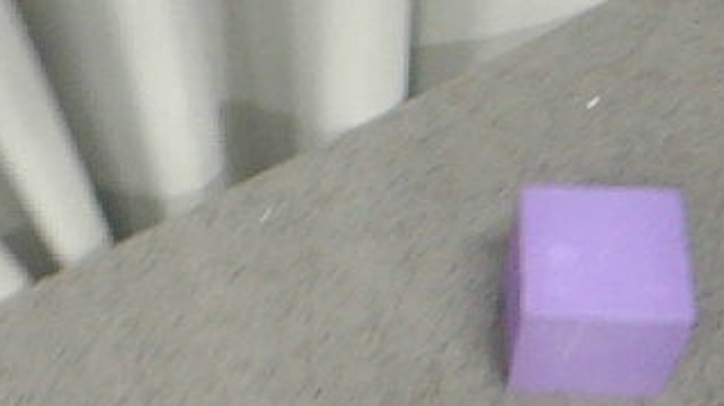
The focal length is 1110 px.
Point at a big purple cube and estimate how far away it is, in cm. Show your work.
Location: (600, 271)
Edges: (601, 187), (601, 393)
Size in pixels = 393 - 187 = 206 px
Real size ≈ 7.9 cm
Distance = focal length * real size / size in pixels = 1110 * 7.9 / 206 = 42.6 cm
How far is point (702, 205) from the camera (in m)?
0.49
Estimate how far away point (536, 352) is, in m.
0.42
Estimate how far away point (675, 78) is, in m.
0.53
